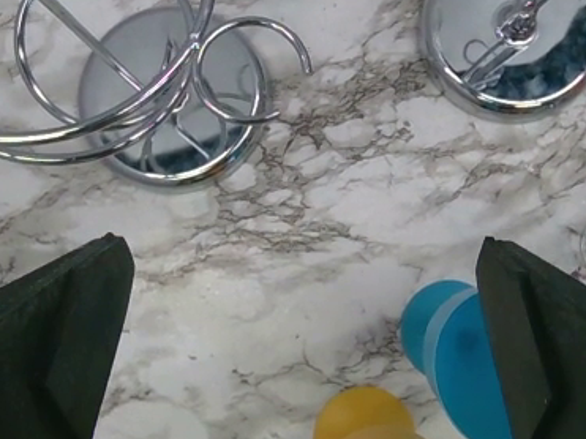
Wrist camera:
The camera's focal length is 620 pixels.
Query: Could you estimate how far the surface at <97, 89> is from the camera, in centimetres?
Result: 47 cm.
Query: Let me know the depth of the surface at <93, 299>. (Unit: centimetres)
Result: 13 cm.
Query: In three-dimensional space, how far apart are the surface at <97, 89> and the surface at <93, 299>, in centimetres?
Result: 37 cm.
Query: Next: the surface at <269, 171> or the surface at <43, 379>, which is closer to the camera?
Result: The surface at <43, 379>.
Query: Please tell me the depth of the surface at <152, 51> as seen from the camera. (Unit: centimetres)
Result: 47 cm.
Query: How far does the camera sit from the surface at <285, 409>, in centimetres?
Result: 47 cm.
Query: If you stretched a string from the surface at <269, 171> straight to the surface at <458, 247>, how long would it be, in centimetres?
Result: 16 cm.
